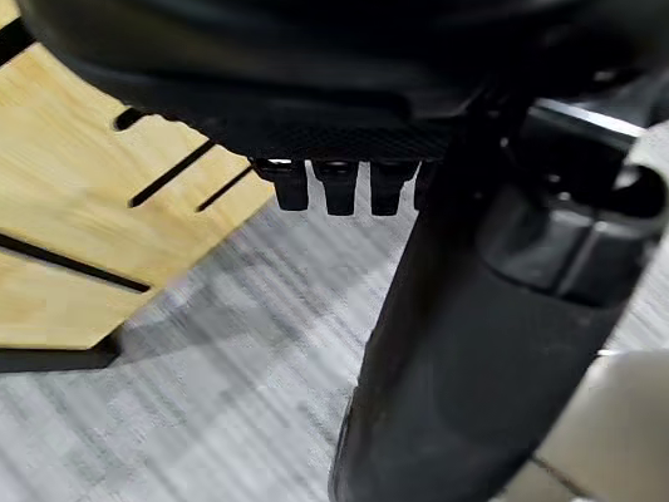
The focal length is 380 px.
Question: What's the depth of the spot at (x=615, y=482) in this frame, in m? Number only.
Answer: 0.174

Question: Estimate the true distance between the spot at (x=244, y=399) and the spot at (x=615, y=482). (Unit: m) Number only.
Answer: 0.549

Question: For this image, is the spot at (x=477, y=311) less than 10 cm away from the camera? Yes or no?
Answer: yes

